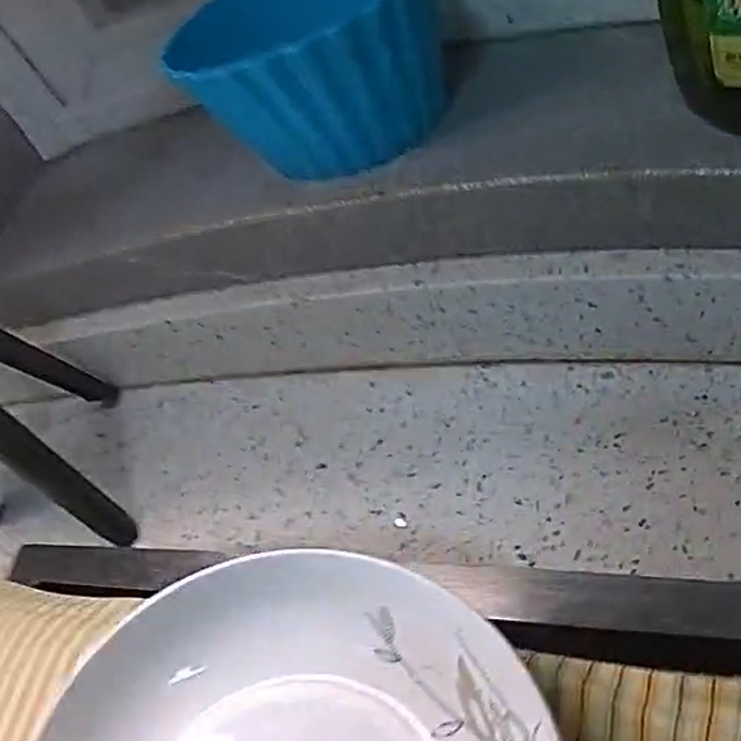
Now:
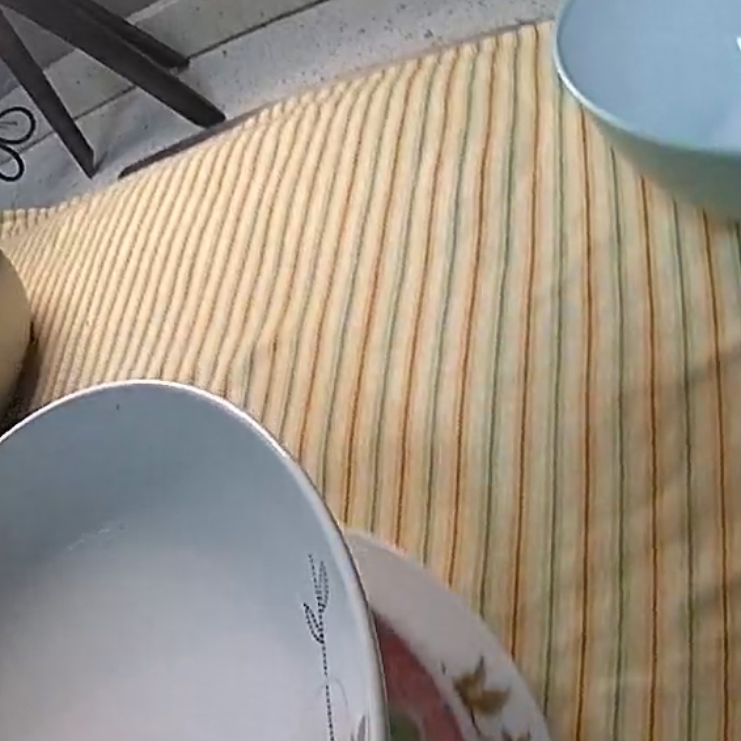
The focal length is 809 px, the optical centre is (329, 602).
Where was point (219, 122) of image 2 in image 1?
[127, 545]
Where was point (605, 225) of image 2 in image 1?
out of view
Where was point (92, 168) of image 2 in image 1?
out of view
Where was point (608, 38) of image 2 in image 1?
out of view
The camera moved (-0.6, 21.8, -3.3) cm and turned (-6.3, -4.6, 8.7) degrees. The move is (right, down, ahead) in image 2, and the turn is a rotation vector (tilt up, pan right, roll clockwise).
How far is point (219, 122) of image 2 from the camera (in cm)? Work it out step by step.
Match in image 1: (127, 545)
Lens distortion: too large to triangulate
Estimated depth: about 39.9 cm
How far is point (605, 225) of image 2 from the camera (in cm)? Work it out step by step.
Match in image 1: out of view, so can't triangulate
Estimated depth: about 21.9 cm
